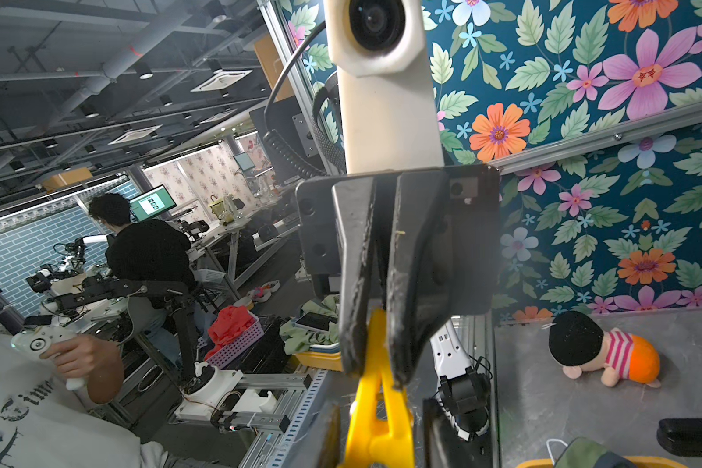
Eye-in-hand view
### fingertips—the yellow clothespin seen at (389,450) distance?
About 0.019 m.

